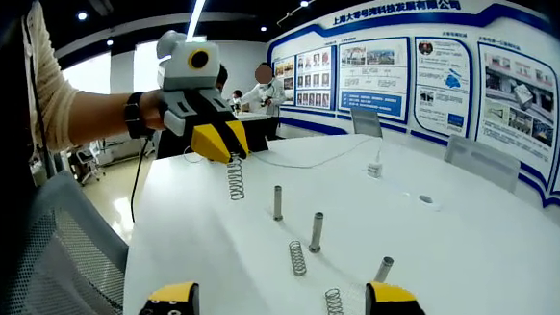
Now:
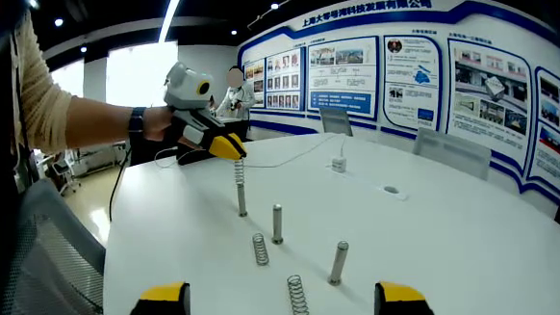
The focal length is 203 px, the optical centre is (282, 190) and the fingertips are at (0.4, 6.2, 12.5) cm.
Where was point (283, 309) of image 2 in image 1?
out of view
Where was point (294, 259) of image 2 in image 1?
[332, 270]
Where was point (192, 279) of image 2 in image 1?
[213, 283]
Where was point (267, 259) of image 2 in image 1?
[304, 269]
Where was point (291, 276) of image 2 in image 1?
[329, 290]
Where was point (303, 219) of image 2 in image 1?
[341, 226]
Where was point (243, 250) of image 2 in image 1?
[278, 257]
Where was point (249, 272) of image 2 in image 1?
[284, 281]
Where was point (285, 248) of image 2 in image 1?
[322, 257]
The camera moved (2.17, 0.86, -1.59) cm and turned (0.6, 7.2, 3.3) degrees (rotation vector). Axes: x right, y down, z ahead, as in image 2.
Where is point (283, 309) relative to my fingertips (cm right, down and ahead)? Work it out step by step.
Same point in image 1: out of view, so can't triangulate
Depth ≈ 18.2 cm
Right of the camera ≈ 0.0 cm
Down from the camera ≈ 12.2 cm
From the fingertips = (right, down, depth) - fingertips = (0.0, 12.2, 18.2) - (0.4, 6.2, 12.5) = (-0.4, 6.0, 5.7) cm
Between the fingers? no
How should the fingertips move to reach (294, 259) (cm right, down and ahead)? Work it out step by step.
Same point in image 1: (332, 270)
Lens distortion: too large to triangulate
Depth ≈ 25.3 cm
Right of the camera ≈ 1.6 cm
Down from the camera ≈ 9.0 cm
From the fingertips = (right, down, depth) - fingertips = (1.6, 9.0, 25.3) - (0.4, 6.2, 12.5) = (1.2, 2.8, 12.8) cm
Between the fingers? no
